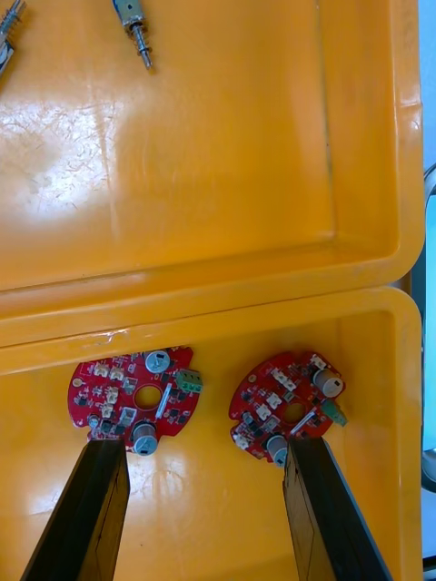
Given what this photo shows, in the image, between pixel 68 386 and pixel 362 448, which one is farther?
pixel 362 448

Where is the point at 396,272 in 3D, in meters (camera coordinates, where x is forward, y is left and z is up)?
(0.198, -0.105, 0.005)

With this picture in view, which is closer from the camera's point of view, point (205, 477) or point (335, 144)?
point (335, 144)

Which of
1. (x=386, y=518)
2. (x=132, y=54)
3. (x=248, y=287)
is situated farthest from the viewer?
(x=386, y=518)

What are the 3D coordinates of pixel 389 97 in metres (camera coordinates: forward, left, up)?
(0.183, -0.093, 0.096)

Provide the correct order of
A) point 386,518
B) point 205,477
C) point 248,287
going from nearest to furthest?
1. point 248,287
2. point 386,518
3. point 205,477

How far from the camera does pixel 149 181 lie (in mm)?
236

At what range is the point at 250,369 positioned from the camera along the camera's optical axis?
0.268m

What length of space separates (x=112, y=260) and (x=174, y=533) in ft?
0.741

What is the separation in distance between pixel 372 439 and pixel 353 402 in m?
0.029

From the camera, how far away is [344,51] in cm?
21.4

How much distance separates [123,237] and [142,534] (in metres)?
0.236

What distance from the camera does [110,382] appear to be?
0.244 meters

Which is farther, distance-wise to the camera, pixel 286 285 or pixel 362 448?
pixel 362 448

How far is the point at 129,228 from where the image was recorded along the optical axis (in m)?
0.240

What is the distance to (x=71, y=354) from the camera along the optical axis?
18.6 centimetres

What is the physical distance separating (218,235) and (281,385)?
118mm

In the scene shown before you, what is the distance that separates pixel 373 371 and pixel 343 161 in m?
0.140

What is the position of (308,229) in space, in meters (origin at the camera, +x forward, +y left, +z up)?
(0.255, -0.071, 0.038)

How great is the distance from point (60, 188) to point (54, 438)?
179 millimetres

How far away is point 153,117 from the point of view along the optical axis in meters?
0.229

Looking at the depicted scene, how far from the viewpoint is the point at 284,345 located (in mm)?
267

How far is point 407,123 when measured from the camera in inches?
7.21
